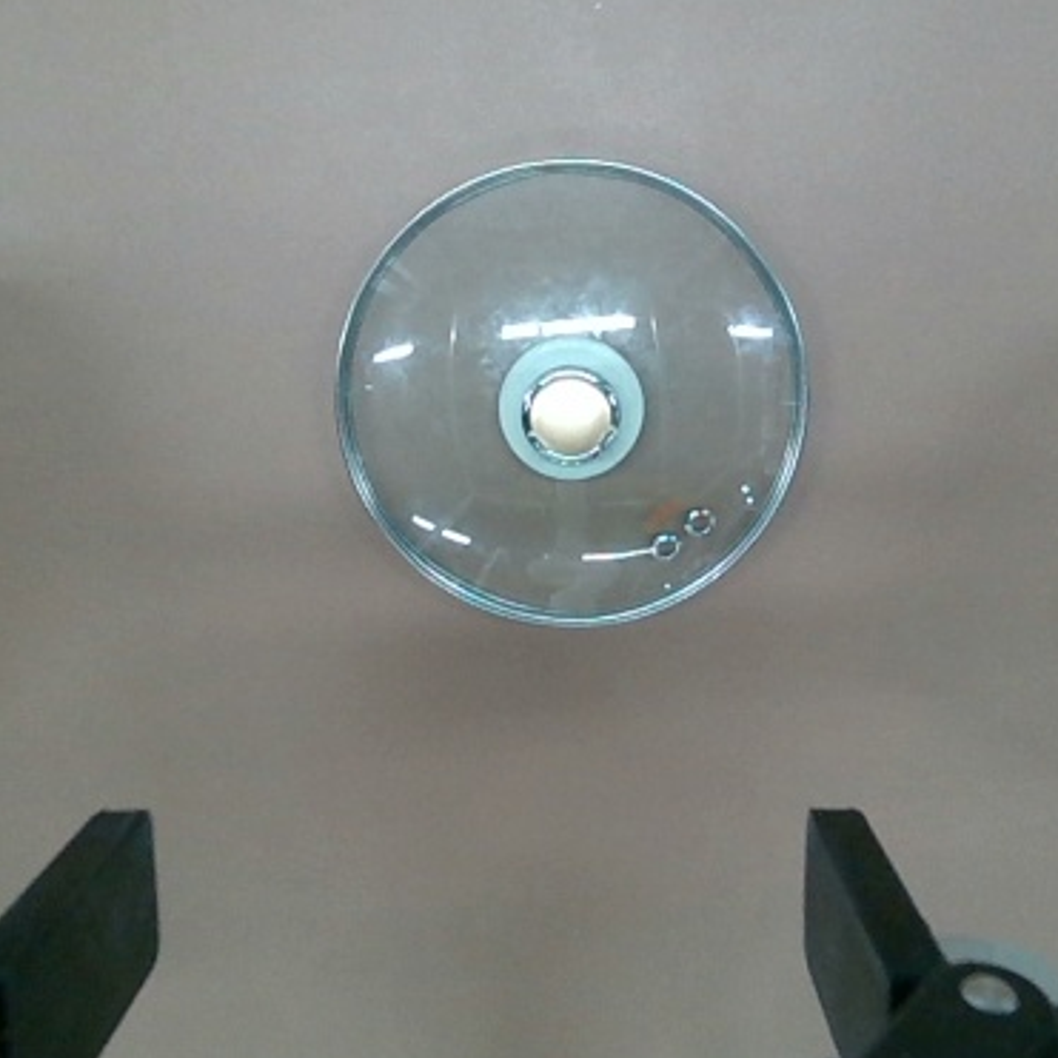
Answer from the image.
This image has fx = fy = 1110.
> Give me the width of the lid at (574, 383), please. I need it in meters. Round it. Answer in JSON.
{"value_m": 0.24}
